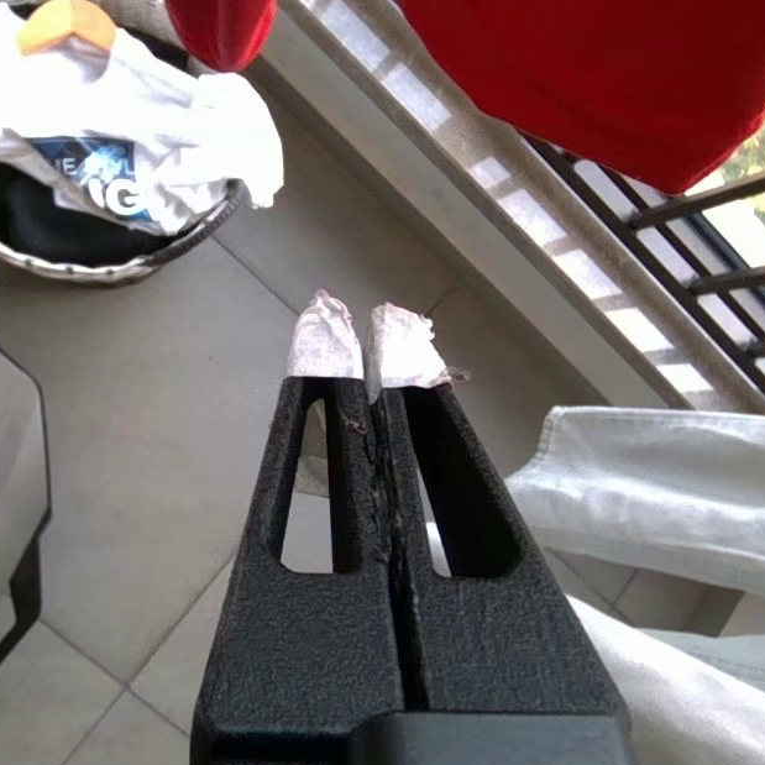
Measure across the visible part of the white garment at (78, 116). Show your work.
Physical span ≈ 16.4 cm
Edges: (55, 194), (98, 51)
Apparent span = sqrt((98 - 55)^2 + (194 - 51)^2) = 149 px
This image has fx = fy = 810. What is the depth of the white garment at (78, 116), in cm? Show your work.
Depth = focal length * physical span / apparent span = 810 * 16.4 / 149 = 89.2 cm
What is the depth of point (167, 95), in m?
0.874
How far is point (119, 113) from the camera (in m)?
0.871
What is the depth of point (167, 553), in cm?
121.8
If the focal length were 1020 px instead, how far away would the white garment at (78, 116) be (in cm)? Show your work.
Depth = focal length * physical span / apparent span = 1020 * 16.4 / 149 = 112.3 cm
